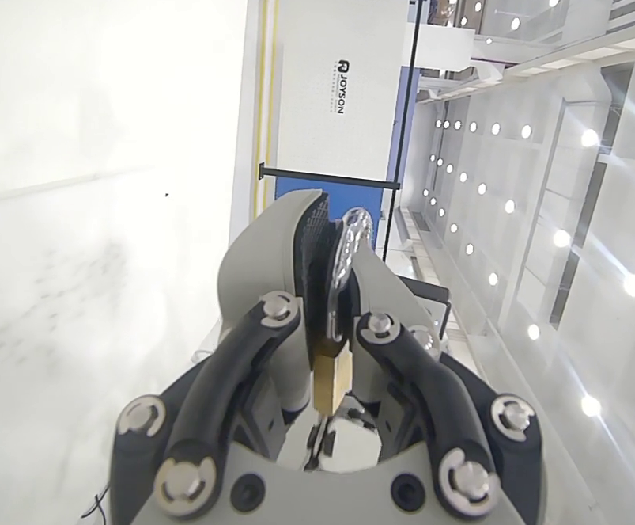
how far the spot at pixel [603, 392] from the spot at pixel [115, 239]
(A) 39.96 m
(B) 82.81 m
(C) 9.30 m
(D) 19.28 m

(C)

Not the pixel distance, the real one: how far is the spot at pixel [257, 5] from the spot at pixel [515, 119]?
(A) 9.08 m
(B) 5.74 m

(A)

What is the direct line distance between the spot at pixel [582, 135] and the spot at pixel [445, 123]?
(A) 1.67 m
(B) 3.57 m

(B)

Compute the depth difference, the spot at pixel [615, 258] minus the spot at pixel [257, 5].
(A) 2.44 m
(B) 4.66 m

(B)

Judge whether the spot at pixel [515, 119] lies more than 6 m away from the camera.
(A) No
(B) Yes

(B)

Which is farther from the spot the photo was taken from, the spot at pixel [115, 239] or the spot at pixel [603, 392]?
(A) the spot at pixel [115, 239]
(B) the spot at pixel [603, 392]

(B)

